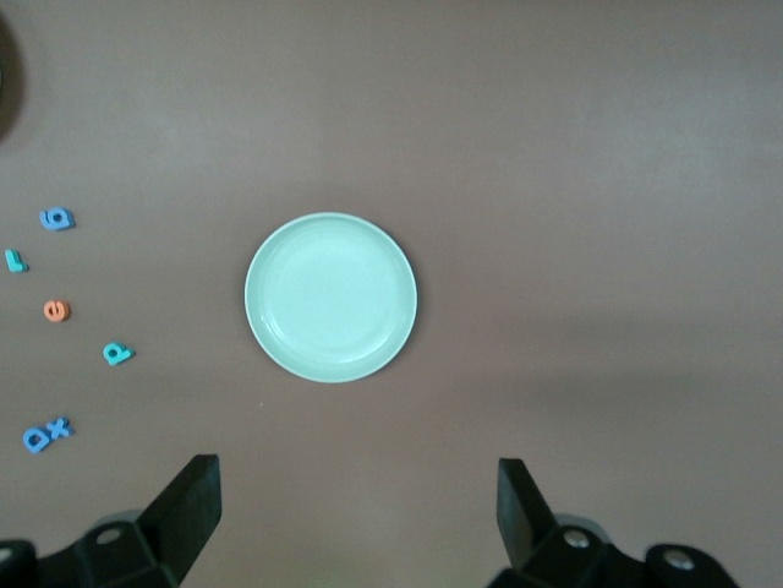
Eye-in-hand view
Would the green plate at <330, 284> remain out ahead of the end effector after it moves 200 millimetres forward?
yes
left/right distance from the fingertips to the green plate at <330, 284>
2.4 inches to the left to line up with the green plate at <330, 284>.
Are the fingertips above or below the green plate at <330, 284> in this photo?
The fingertips appear below the green plate at <330, 284> in the photo.
